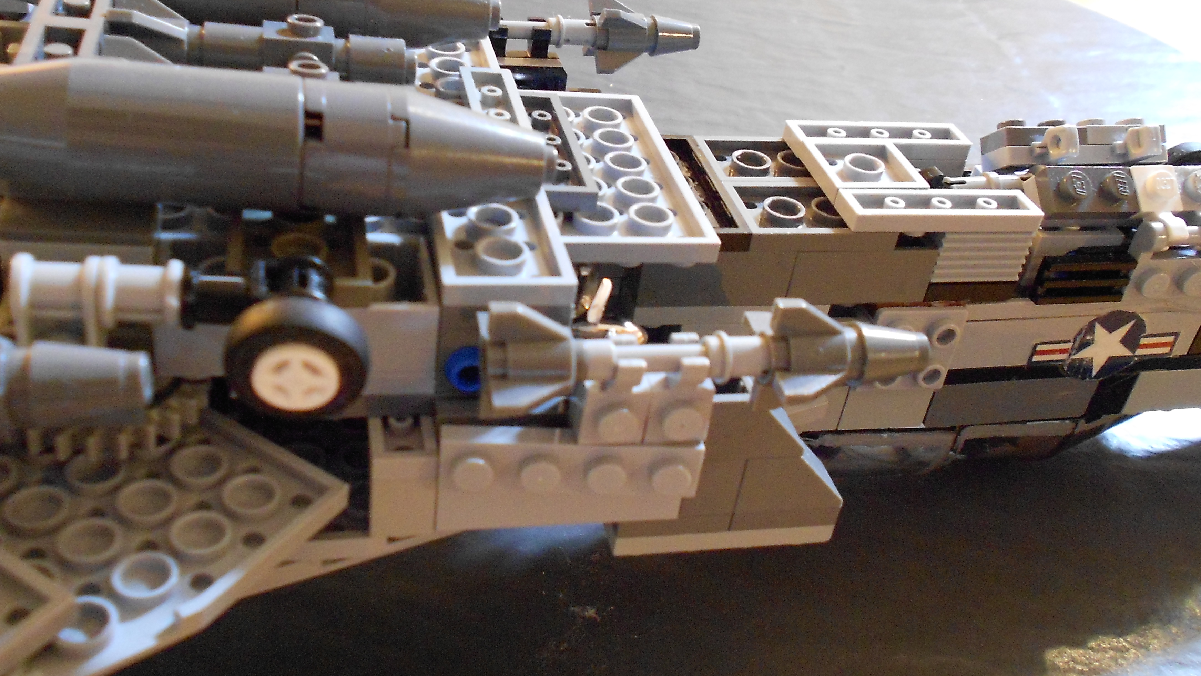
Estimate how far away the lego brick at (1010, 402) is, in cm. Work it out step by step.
Edges: (928, 407), (1092, 395)
True span ≈ 2.9 cm
Apparent span = √((1092 − 928)² + (407 − 395)²) = 164 px
Focal length ≈ 1120 px
Distance = focal length × true span / apparent span = 1120 × 2.9 / 164 = 19.8 cm
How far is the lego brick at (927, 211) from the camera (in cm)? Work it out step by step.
Edges: (837, 211), (1042, 211)
True span ≈ 3.2 cm
Apparent span = 1042 − 837 = 205 px
Distance = focal length × true span / apparent span = 1120 × 3.2 / 205 = 17.5 cm
